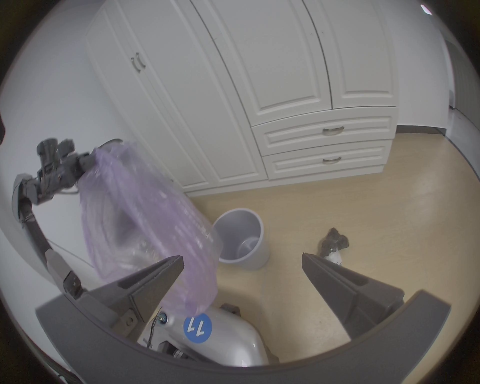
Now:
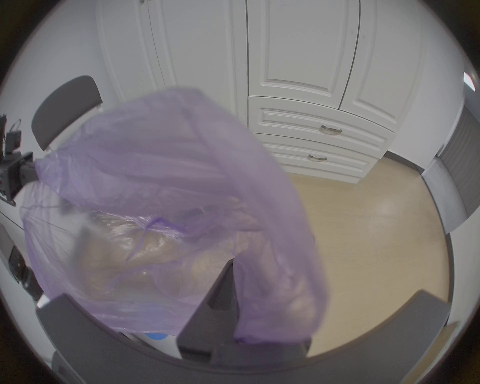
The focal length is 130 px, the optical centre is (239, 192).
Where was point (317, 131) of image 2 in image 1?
[321, 136]
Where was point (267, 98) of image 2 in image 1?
[266, 123]
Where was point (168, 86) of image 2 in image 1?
[186, 136]
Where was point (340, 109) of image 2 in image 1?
[333, 108]
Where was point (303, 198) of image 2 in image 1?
[329, 202]
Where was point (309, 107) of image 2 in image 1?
[305, 118]
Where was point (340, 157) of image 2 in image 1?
[354, 151]
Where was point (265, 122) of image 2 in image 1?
[272, 144]
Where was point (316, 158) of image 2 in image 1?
[331, 160]
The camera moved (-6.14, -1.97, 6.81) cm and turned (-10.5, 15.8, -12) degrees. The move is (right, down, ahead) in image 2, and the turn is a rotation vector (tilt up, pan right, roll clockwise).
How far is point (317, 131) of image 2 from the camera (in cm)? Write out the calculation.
Same point in image 1: (321, 136)
Lens distortion: too large to triangulate
Depth by eye ≈ 52.8 cm
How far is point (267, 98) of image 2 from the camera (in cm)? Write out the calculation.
Same point in image 1: (266, 123)
Lens distortion: too large to triangulate
Depth by eye ≈ 46.4 cm
